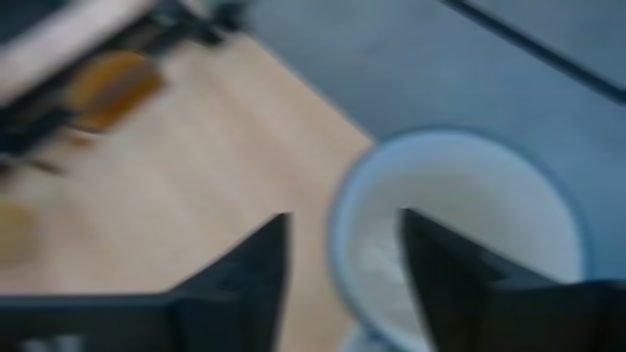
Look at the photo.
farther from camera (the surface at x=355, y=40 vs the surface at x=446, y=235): surface at x=355, y=40
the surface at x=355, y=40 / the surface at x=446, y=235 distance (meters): 1.436
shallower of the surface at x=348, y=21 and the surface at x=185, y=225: surface at x=185, y=225
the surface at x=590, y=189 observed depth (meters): 1.121
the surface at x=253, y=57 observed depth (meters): 0.286
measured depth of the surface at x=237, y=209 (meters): 0.235
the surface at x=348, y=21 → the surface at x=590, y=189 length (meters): 1.152
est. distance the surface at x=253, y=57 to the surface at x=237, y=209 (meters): 0.141
